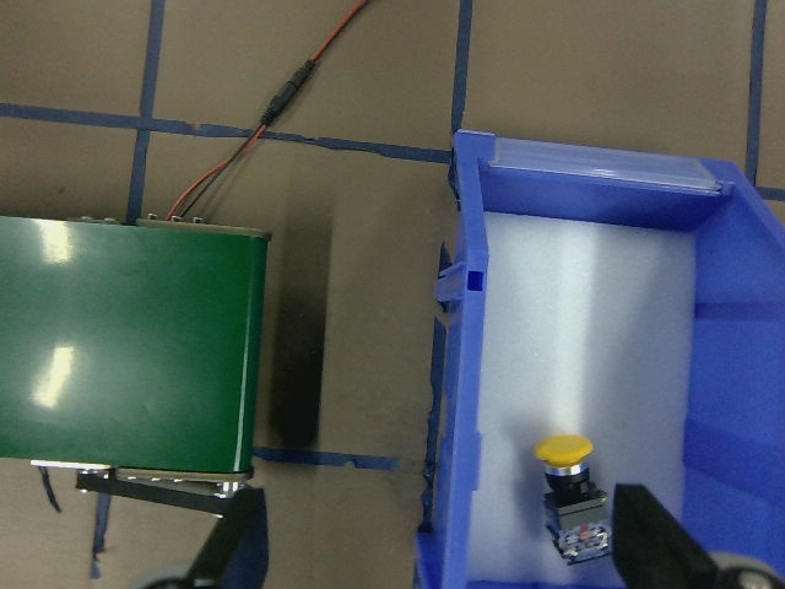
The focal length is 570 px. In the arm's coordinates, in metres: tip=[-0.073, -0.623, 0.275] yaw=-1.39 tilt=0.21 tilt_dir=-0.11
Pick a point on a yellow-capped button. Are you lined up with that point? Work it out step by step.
Yellow-capped button: pixel (559, 450)
Spot straight below the gripper: (391, 404)
Offset right in the image ≈ 0.110 m
Offset up in the image ≈ -0.029 m
Image right, in the arm's axes = (cos(yaw), sin(yaw)) = (cos(-1.39), sin(-1.39)) = (0.180, -0.984)
Image up, in the arm's axes = (-sin(yaw), cos(yaw)) = (0.984, 0.180)
Move = offset right × image right + offset up × image up = 0.110 × (0.180, -0.984) + (-0.029) × (0.984, 0.180) = (-0.009, -0.113) m
Target = tip + move = (-0.073, -0.623) + (-0.009, -0.113) = (-0.082, -0.736) m
Length of the move = √((-0.009)² + (-0.113)²) = 0.113 m
Lined up (within 0.02 m)? 0.113 ≥ 0.02, so no
